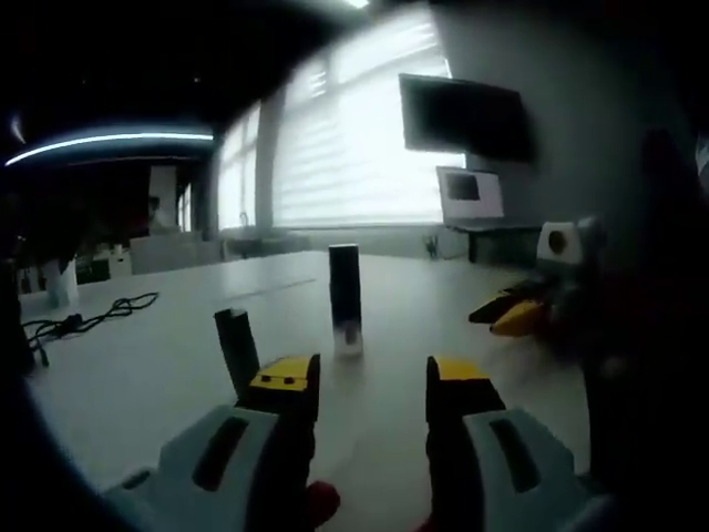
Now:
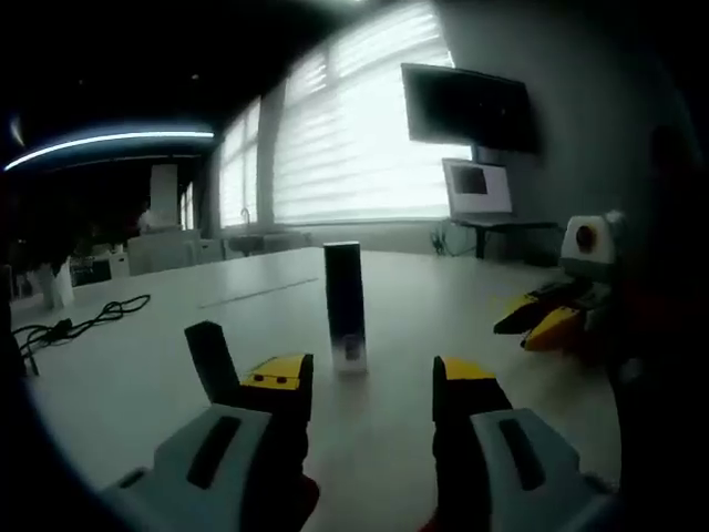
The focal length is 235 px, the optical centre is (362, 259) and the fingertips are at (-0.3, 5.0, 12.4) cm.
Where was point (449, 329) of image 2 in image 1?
[440, 327]
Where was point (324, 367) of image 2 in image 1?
[326, 357]
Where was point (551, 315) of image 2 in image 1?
[517, 306]
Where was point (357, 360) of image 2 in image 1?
[355, 345]
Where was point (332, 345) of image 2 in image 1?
[334, 334]
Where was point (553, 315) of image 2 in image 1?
[519, 306]
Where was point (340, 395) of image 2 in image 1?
[340, 379]
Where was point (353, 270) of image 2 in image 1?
[353, 271]
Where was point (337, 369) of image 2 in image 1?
[338, 355]
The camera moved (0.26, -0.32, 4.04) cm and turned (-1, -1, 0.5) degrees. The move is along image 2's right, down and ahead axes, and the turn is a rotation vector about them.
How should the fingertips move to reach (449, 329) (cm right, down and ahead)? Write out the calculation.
Match in image 1: (440, 327)
Lens distortion: too large to triangulate
Depth by eye ~ 28.1 cm
Right of the camera ~ 11.3 cm
Down from the camera ~ 9.1 cm
Offset = (right, down, depth) - fingertips = (11.3, 9.1, 28.1) - (-0.3, 5.0, 12.4) = (11.6, 4.1, 15.7) cm
If I closed now, would that point be between the fingertips? no
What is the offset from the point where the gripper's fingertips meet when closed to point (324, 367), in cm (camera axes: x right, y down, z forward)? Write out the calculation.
Match in image 1: (326, 357)
Lens distortion: too large to triangulate
Depth by eye ~ 21.8 cm
Right of the camera ~ -3.9 cm
Down from the camera ~ 10.9 cm
Offset = (right, down, depth) - fingertips = (-3.9, 10.9, 21.8) - (-0.3, 5.0, 12.4) = (-3.6, 5.9, 9.4) cm
If I closed now, would that point be between the fingertips? no
